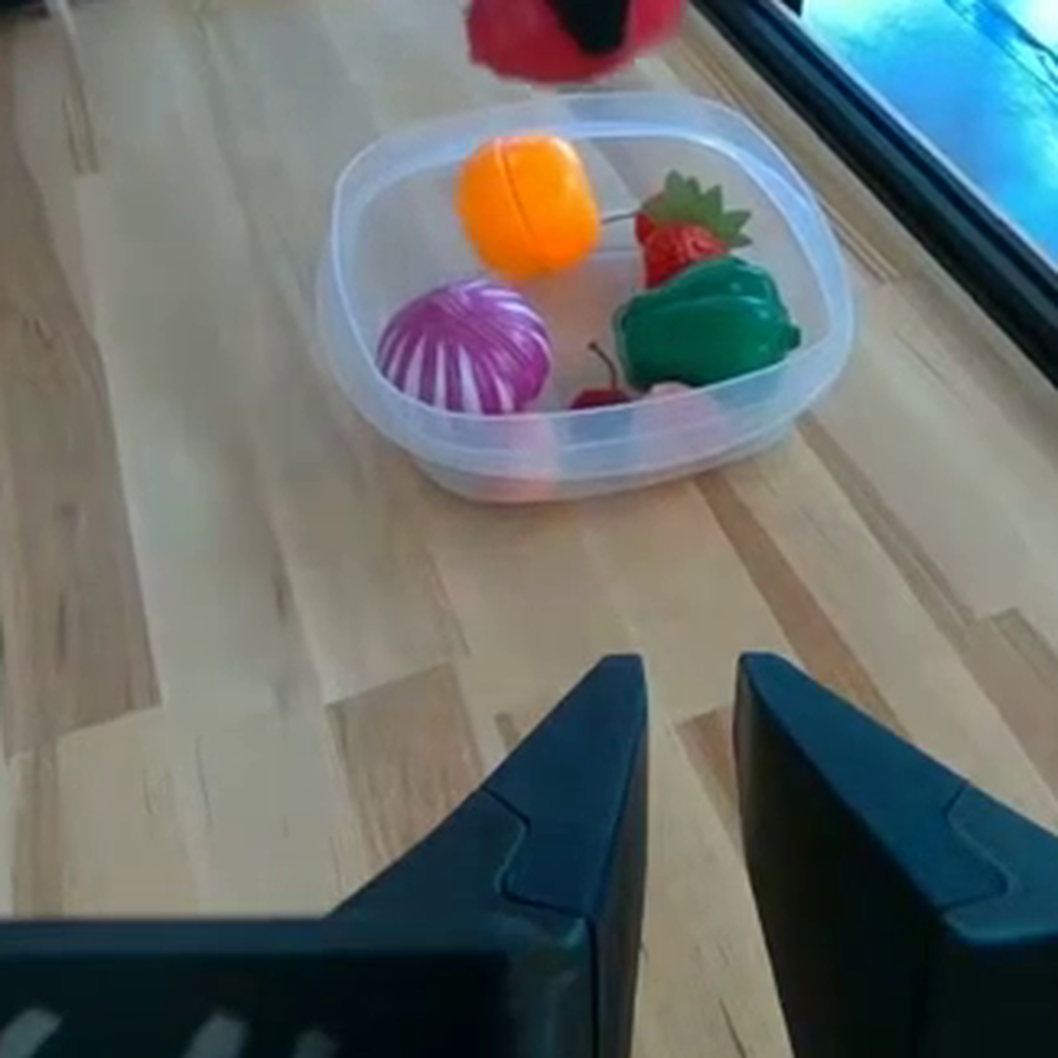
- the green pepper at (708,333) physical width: 5.5 cm
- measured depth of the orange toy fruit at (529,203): 37.3 cm
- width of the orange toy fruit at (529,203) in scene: 4.7 cm
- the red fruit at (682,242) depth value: 37.7 cm
